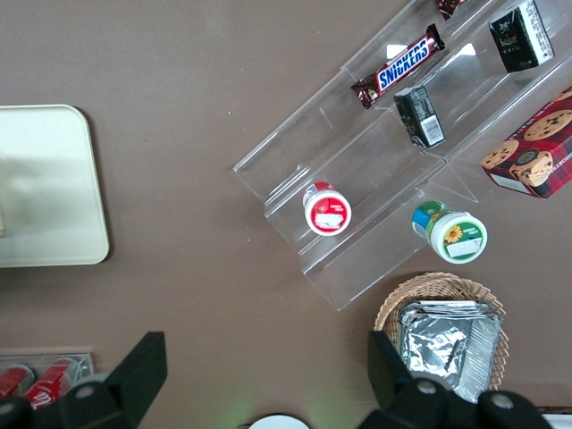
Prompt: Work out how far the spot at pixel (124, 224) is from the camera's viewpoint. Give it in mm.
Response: 579 millimetres.

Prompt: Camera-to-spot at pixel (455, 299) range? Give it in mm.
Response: 606 millimetres.

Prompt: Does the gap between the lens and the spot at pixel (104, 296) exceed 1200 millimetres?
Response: No.

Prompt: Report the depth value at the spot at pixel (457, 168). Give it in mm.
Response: 532 millimetres.

